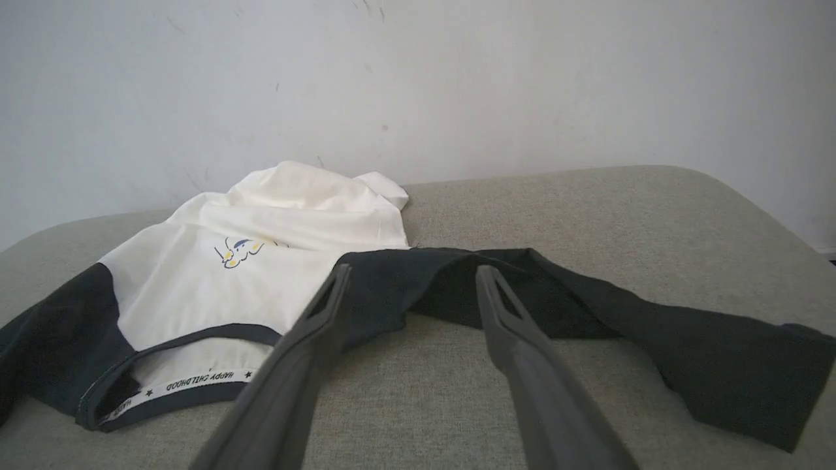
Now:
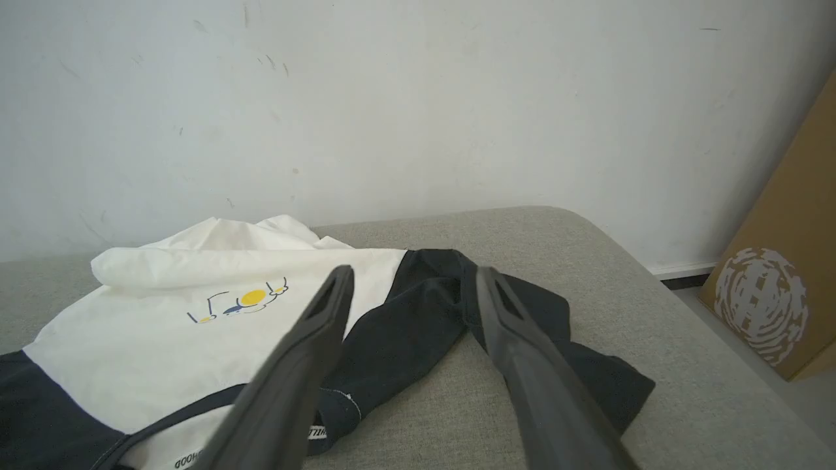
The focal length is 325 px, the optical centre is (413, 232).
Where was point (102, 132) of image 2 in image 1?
[206, 89]
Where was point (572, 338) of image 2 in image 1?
[729, 312]
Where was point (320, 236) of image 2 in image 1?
[409, 194]
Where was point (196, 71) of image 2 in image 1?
[292, 21]
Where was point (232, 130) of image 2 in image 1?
[324, 83]
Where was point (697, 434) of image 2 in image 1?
out of view
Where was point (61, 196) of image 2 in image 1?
[170, 153]
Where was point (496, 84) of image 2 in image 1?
[617, 19]
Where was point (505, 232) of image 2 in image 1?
[625, 192]
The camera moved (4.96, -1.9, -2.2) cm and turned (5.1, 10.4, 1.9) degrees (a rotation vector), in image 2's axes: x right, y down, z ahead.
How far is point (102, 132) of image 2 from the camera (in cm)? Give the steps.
Match in image 1: (206, 89)
Lens distortion: too large to triangulate
Estimated depth ≈ 47.5 cm
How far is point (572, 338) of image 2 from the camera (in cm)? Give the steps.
Match in image 1: (729, 312)
Lens distortion: too large to triangulate
Estimated depth ≈ 27.5 cm
